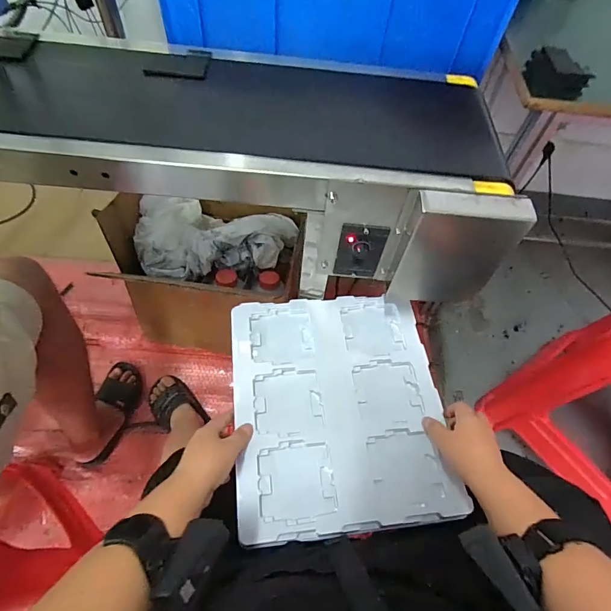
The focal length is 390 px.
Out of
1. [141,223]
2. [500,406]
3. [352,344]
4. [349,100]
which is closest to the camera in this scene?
[352,344]

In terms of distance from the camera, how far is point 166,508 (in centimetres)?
34.8

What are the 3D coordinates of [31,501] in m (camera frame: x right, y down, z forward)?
(-0.611, 0.438, 0.871)

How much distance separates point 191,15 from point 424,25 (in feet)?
1.261

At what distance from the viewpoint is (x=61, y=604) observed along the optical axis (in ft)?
0.831

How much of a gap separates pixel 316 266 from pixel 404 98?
1.232 ft

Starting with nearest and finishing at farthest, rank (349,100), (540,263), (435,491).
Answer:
(435,491) → (349,100) → (540,263)

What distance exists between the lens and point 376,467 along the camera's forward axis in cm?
49.6

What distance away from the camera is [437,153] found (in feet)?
2.355

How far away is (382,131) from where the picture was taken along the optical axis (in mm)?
728

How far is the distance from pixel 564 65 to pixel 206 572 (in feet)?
2.672

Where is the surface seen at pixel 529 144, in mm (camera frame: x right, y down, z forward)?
(406, -292, 707)

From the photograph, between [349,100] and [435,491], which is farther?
[349,100]

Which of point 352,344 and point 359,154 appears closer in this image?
point 352,344

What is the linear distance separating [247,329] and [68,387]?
49.4 centimetres

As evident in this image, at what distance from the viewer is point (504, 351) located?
4.028 feet

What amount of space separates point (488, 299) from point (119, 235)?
3.709 feet

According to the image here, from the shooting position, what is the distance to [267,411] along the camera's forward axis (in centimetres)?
52.6

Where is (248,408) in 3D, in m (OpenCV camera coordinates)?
(-0.076, 0.138, 0.523)

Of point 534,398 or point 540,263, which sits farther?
point 540,263

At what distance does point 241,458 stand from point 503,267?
1.219 meters

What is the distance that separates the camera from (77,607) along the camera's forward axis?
25.3 centimetres

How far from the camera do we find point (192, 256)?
0.917m
